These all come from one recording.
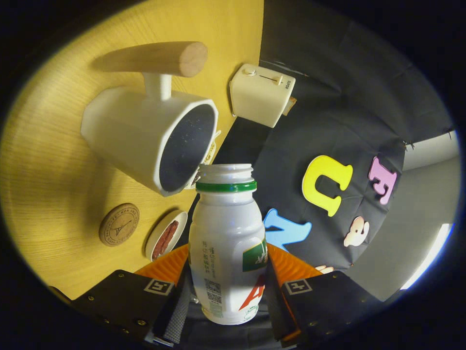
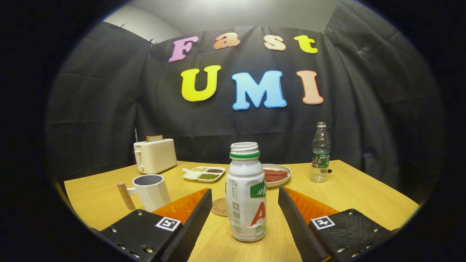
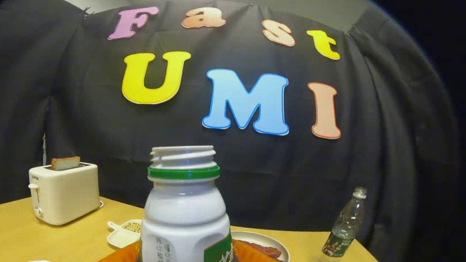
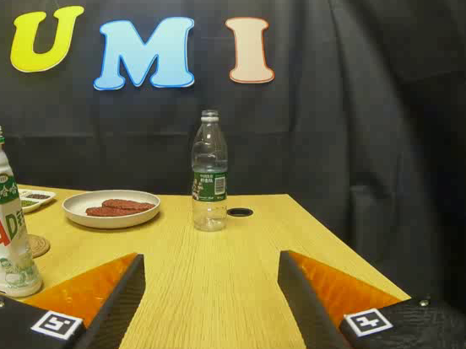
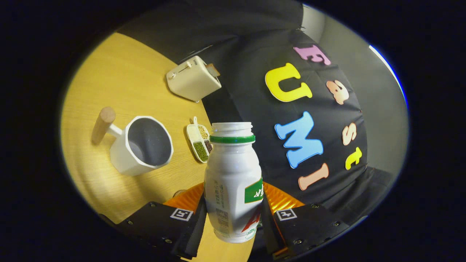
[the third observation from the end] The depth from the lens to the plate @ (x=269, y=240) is 39.5 centimeters.
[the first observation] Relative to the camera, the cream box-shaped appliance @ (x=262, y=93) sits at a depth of 33.9 centimeters.
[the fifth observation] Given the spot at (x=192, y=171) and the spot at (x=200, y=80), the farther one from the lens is the spot at (x=200, y=80).
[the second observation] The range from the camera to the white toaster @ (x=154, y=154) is 54.5 centimeters.
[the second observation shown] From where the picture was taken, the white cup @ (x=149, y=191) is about 20.7 centimeters away.
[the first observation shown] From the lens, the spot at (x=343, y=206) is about 74.1 centimeters away.
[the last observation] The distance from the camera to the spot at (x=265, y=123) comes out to 72.5 centimeters.
